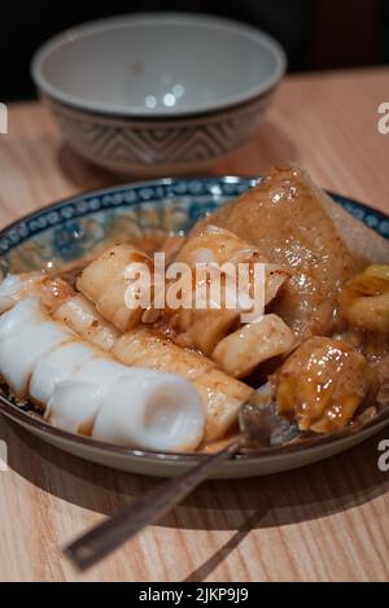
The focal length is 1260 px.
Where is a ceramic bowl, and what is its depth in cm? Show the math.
Location: (158, 88)
Edges: (42, 93), (280, 78)
Size in pixels = sqrt((280 - 42)^2 + (93 - 78)^2) = 238 px
Real size: about 12.1 cm
Depth = focal length * real size / size in pixels = 1260 * 12.1 / 238 = 64.1 cm
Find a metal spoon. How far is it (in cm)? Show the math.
Location: (178, 488)
Edges: (71, 560), (282, 418)
Size in pixels = sqrt((282 - 71)^2 + (560 - 418)^2) = 254 px
Real size: about 7.1 cm
Depth = focal length * real size / size in pixels = 1260 * 7.1 / 254 = 35.2 cm
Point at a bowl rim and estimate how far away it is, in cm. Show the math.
Location: (157, 22)
Edges: (30, 66), (284, 61)
Size in pixels = sqrt((284 - 30)^2 + (66 - 61)^2) = 254 px
Real size: about 12.6 cm
Depth = focal length * real size / size in pixels = 1260 * 12.6 / 254 = 62.5 cm
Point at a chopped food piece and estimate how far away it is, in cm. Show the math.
Location: (294, 246)
Edges: (261, 182), (331, 327)
Size in pixels = sqrt((331 - 261)^2 + (327 - 182)^2) = 161 px
Real size: about 5.7 cm
Depth = focal length * real size / size in pixels = 1260 * 5.7 / 161 = 44.6 cm
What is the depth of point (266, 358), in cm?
40.7
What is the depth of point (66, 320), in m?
0.434
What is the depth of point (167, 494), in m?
0.356
